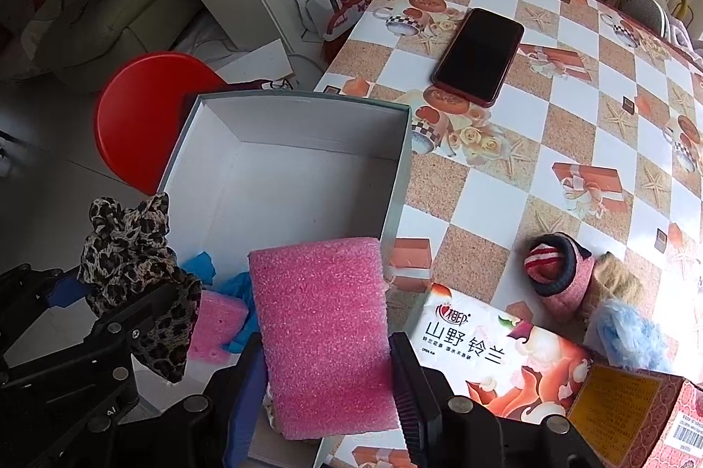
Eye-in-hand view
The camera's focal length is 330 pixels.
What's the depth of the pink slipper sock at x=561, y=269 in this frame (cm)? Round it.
Depth: 23 cm.
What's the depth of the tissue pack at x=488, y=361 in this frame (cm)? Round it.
Depth: 22 cm.
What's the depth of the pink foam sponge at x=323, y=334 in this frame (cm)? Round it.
Depth: 11 cm.
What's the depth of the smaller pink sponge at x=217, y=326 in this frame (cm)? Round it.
Depth: 29 cm.
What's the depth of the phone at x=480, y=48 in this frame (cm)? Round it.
Depth: 31 cm.
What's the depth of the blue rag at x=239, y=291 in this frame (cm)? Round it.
Depth: 31 cm.
